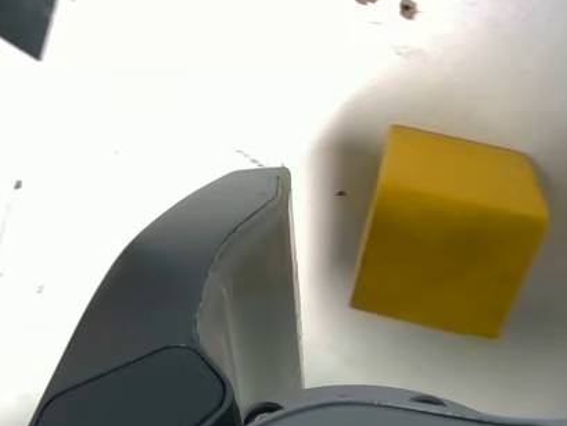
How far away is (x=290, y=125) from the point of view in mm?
170

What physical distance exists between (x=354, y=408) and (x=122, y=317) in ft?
0.128

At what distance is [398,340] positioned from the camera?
0.662 ft

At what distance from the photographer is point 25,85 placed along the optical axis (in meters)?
0.185

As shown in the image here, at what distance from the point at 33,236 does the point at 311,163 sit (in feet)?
0.398

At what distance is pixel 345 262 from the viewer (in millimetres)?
190

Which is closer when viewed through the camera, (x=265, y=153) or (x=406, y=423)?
(x=406, y=423)

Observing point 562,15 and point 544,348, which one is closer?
point 562,15

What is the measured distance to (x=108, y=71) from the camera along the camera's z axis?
175mm

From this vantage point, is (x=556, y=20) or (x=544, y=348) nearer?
(x=556, y=20)

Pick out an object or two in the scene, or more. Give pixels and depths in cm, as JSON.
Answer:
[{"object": "yellow cube", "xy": [448, 247], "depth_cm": 13.2}]

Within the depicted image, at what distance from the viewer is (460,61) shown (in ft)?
0.490

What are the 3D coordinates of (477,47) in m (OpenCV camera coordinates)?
(0.053, -0.045, 0.147)

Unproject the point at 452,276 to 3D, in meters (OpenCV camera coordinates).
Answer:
(0.043, 0.016, 0.136)

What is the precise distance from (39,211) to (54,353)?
0.079m

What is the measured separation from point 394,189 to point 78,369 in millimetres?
82

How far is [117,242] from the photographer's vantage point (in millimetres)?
210

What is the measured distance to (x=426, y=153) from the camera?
0.147 meters
